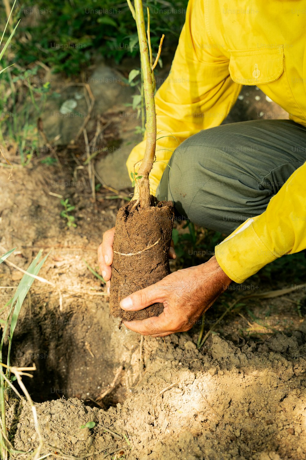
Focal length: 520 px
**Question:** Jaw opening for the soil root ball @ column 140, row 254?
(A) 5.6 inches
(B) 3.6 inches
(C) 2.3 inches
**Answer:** B

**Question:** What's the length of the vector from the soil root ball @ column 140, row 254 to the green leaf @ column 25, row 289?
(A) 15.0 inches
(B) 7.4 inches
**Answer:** B

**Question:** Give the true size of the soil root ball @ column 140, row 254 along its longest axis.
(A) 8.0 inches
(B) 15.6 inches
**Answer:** A

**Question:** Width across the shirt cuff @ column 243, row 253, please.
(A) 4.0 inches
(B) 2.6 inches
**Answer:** A

